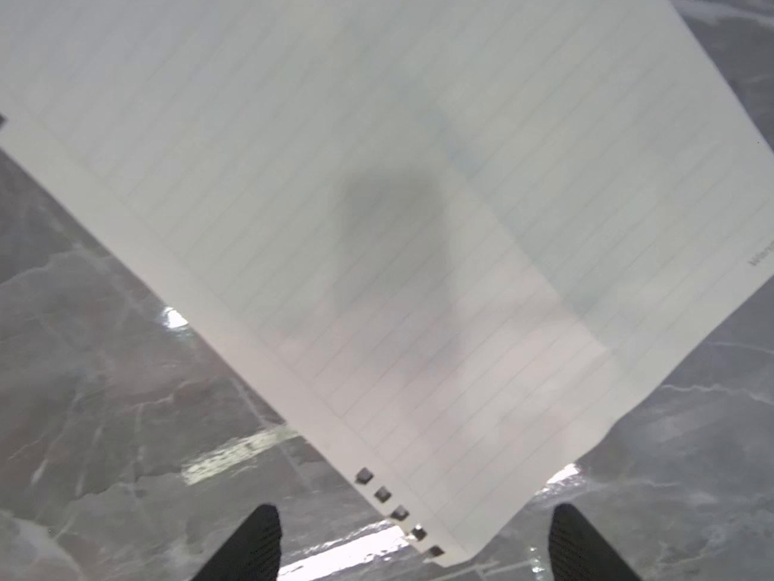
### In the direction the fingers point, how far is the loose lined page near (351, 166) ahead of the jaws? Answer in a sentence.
The loose lined page near (351, 166) is 7.3 cm ahead.

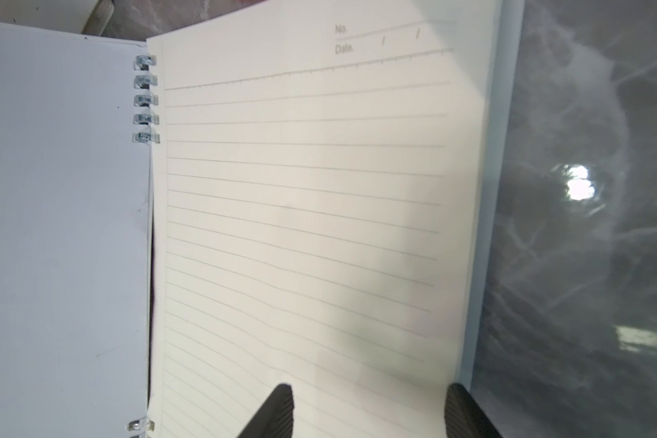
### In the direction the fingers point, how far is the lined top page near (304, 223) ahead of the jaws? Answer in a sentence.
The lined top page near (304, 223) is 5.7 cm ahead.

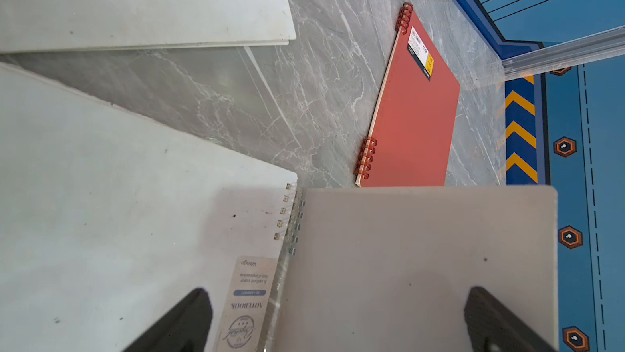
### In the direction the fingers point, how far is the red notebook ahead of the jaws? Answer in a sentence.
The red notebook is 29.4 cm ahead.

